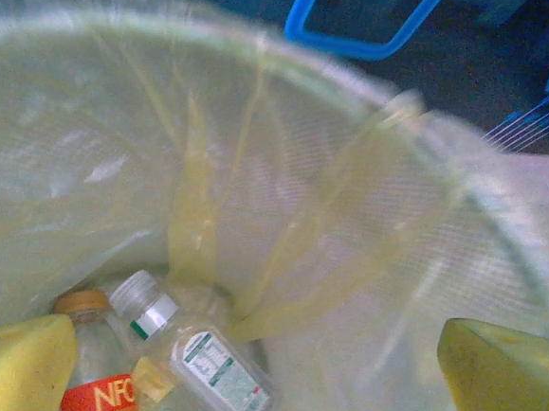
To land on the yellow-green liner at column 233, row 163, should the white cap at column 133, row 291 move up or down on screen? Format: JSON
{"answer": "up"}
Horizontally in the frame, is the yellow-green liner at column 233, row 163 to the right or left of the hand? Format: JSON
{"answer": "left"}
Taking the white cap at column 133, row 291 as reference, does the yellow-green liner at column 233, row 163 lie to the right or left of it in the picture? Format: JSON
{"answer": "right"}
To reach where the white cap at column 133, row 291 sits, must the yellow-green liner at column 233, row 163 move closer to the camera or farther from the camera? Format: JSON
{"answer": "farther"}
